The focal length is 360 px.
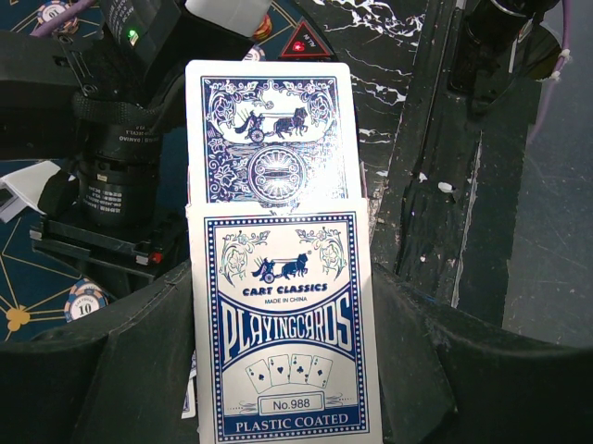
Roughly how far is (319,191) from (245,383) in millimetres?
81

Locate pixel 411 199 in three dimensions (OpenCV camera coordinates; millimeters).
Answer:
(142, -30, 420)

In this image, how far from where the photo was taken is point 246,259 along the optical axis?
125 millimetres

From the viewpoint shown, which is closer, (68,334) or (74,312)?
(68,334)

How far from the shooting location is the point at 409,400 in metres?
0.030

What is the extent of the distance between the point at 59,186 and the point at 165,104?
10.6 cm

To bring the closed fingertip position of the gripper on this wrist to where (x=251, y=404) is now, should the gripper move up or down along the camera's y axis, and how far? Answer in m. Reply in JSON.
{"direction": "down", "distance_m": 0.020}

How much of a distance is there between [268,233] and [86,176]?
183 millimetres

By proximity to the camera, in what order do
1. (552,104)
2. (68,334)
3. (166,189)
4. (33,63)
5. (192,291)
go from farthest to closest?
1. (552,104)
2. (166,189)
3. (33,63)
4. (192,291)
5. (68,334)

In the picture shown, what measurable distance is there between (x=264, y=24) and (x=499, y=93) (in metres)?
0.305

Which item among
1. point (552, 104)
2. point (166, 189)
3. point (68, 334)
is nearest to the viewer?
point (68, 334)

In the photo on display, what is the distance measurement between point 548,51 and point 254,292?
22.35 inches

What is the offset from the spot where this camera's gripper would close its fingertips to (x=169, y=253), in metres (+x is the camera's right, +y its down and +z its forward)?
(-0.095, 0.005, 0.142)

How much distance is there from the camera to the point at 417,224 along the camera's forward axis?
412 mm

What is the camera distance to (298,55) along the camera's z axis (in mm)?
444

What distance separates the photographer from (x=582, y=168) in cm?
43.5

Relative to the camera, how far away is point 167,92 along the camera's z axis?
21.8 cm

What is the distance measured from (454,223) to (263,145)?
34.1 centimetres

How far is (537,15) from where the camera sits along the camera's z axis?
1.304ft

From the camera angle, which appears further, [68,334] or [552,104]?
[552,104]

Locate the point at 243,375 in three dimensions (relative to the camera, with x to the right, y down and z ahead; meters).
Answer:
(-0.008, 0.027, 0.064)

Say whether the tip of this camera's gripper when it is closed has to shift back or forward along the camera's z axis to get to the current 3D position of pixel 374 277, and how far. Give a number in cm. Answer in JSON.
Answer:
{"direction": "back", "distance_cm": 1.9}

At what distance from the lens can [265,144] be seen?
0.441 ft

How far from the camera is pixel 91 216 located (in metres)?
0.262

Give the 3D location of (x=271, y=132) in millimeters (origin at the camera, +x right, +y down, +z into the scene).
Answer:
(-7, -34, 136)

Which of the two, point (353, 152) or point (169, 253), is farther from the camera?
point (169, 253)

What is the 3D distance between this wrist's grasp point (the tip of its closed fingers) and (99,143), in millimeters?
164
